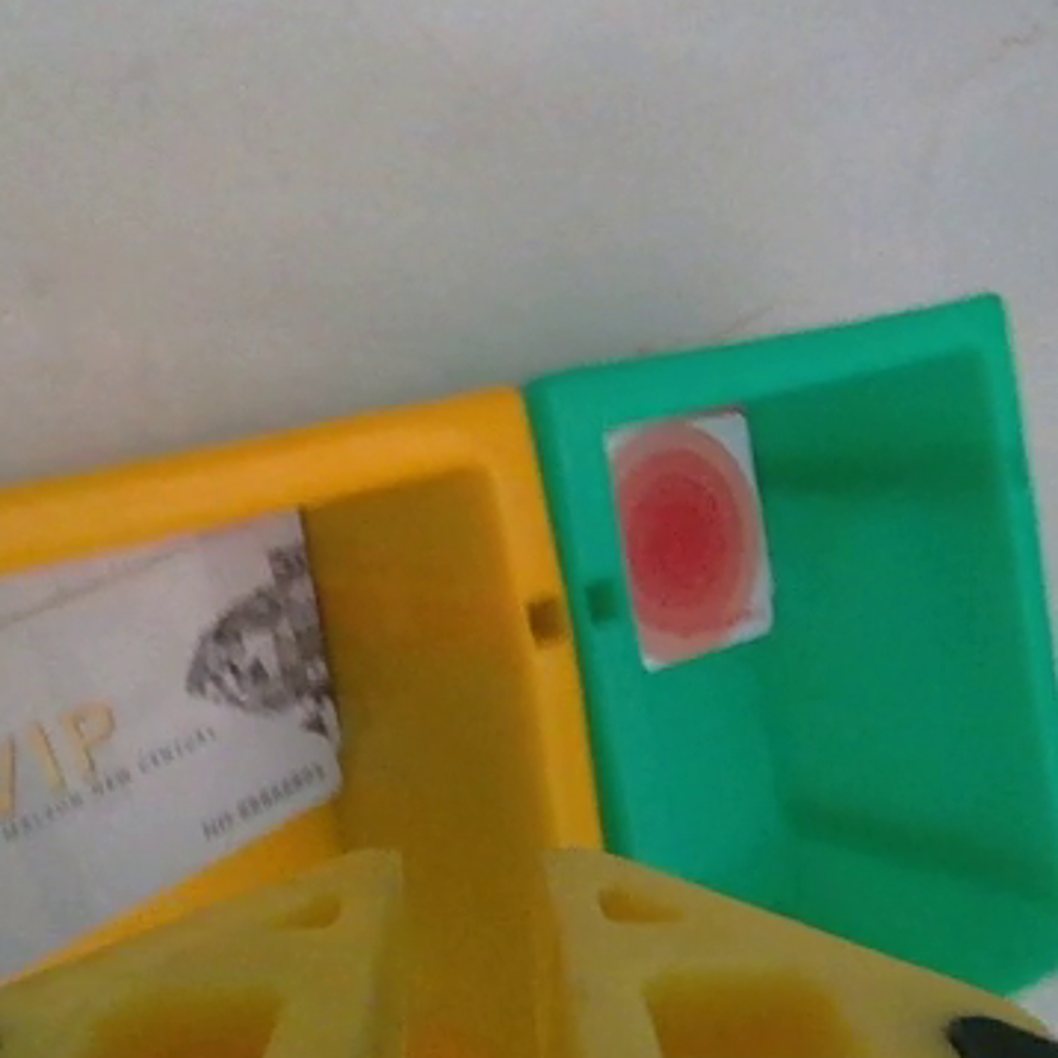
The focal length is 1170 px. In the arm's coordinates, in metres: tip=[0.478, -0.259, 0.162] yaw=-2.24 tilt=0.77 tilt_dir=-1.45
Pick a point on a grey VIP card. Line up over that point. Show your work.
Grey VIP card: at (51, 787)
Spot straight below the gripper: (64, 732)
Gap right in the picture ≈ -0.002 m
Gap up in the picture ≈ -0.009 m
Picture right, in the arm's axes = (cos(yaw), sin(yaw)) = (cos(-2.24), sin(-2.24)) = (-0.620, -0.784)
Picture up, in the arm's axes = (-sin(yaw), cos(yaw)) = (0.784, -0.620)
Move = gap right · picture right + gap up · picture up = -0.002 · (-0.620, -0.784) + (-0.009) · (0.784, -0.620) = (-0.006, 0.007) m
Goal = tip + move = (0.478, -0.259) + (-0.006, 0.007) = (0.472, -0.252) m
Length of the move = √((-0.006)² + 0.007²) = 0.009 m
Already lined up (within 0.02 m)? 0.009 < 0.02, so yes
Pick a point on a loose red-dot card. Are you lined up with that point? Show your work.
Loose red-dot card: at (687, 536)
Spot straight below the gripper: (64, 732)
Gap right in the picture ≈ 0.140 m
Gap up in the picture ≈ 0.032 m
Picture right, in the arm's axes = (cos(yaw), sin(yaw)) = (cos(-2.24), sin(-2.24)) = (-0.620, -0.784)
Picture up, in the arm's axes = (-sin(yaw), cos(yaw)) = (0.784, -0.620)
Move = gap right · picture right + gap up · picture up = 0.140 · (-0.620, -0.784) + 0.032 · (0.784, -0.620) = (-0.062, -0.130) m
Goal = tip + move = (0.478, -0.259) + (-0.062, -0.130) = (0.416, -0.389) m
Length of the move = √((-0.062)² + (-0.130)²) = 0.144 m
Lined up (within 0.02 m)? 0.144 ≥ 0.02, so no
